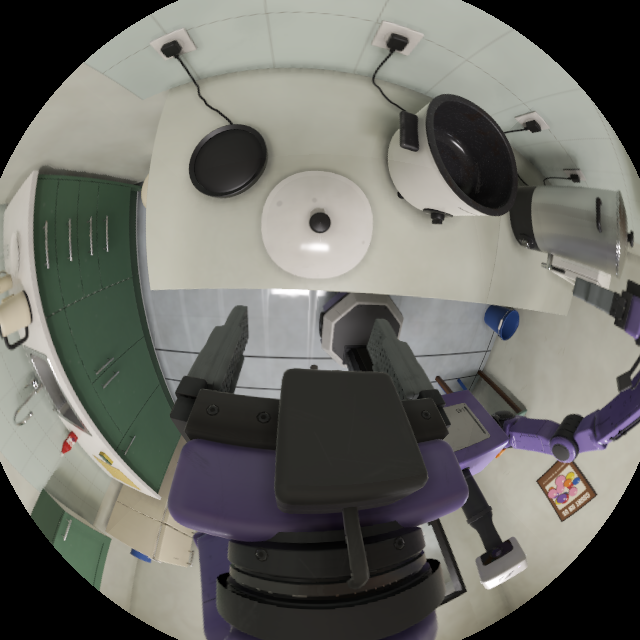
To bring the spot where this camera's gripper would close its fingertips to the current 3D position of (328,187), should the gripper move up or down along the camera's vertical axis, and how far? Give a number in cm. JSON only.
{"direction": "up", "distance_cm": 27.6}

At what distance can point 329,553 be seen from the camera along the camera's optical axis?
0.080 ft

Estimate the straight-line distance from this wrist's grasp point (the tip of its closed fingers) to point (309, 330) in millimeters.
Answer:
1245

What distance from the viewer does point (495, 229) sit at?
17.50 inches

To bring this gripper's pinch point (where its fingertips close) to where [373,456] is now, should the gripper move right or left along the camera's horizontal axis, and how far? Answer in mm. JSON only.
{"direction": "right", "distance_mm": 17}

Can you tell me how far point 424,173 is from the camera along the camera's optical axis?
26.4 cm

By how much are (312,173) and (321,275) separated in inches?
8.92

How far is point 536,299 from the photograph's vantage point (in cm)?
56.2

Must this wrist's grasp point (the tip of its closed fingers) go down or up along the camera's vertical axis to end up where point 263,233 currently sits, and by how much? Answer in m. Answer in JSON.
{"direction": "up", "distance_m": 0.188}

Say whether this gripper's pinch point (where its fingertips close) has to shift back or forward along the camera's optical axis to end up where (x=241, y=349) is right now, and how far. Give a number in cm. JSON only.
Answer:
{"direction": "back", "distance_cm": 2.3}

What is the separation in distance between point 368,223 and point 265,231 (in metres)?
0.221

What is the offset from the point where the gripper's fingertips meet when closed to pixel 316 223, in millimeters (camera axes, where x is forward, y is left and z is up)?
(205, 0, 185)

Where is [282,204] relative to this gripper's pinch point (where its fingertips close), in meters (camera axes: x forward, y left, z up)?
(0.220, 0.069, 0.240)

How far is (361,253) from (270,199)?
22.8cm

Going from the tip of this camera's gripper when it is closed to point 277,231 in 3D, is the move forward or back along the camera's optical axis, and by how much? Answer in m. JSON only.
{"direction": "forward", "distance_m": 0.242}

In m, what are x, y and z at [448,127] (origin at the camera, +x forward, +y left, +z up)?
(0.264, -0.286, 0.429)

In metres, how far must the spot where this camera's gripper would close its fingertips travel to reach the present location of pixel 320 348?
1.317

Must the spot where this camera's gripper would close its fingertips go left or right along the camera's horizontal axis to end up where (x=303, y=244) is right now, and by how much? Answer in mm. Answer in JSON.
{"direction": "left", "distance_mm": 27}

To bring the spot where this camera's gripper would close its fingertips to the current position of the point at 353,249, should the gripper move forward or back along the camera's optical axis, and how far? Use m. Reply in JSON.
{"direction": "forward", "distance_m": 0.272}

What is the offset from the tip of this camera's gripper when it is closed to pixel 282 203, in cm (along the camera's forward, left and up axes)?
(22.0, 6.9, 24.2)
